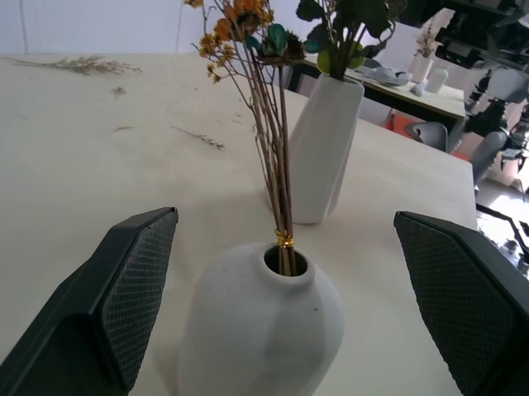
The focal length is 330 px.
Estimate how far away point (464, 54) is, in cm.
27.8
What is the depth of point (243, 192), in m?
0.36
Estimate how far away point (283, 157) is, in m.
0.14
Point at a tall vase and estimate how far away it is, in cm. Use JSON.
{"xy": [263, 333], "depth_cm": 11.8}
